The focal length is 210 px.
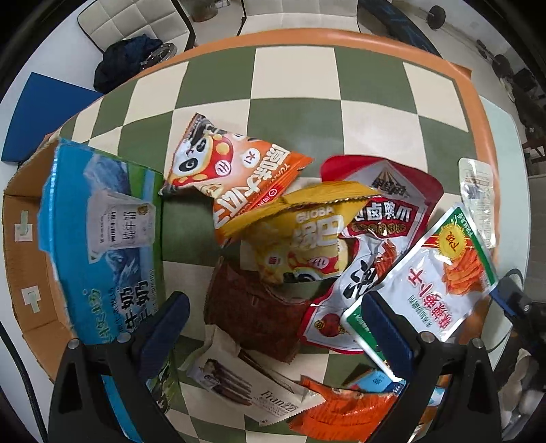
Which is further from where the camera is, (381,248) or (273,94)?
(273,94)

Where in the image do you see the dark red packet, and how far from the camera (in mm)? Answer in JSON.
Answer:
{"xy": [253, 314], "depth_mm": 183}

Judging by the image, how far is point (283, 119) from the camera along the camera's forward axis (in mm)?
184

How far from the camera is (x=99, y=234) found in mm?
113

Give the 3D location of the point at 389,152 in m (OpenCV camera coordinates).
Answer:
(0.112, -0.077, 0.173)

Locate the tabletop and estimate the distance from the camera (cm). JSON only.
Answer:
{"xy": [296, 81], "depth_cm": 18.1}

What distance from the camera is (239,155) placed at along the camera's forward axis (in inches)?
6.74

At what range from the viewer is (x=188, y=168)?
0.567 feet

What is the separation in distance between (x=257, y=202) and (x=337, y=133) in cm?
10.3

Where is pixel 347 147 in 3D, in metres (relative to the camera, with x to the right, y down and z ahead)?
(0.069, -0.079, 0.178)

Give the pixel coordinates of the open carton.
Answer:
(31, 258)

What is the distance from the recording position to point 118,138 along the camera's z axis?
0.207 metres

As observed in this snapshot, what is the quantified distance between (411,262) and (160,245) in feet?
0.819

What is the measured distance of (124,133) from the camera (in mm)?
206

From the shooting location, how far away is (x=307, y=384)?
188 mm

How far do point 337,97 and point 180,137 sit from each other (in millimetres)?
172

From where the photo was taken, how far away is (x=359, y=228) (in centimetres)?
16.1

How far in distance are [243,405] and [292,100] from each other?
33.4 centimetres
